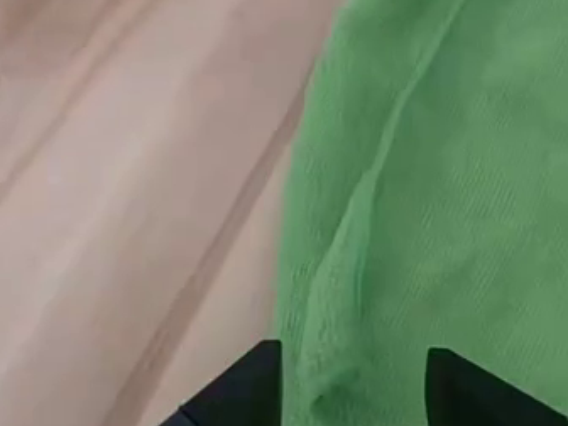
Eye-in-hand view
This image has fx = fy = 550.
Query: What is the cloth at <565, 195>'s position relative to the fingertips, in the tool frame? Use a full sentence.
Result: The displacement from the fingertips to the cloth at <565, 195> in the end-effector frame is 2.9 inches right, 0.7 inches up and 3.1 inches forward.
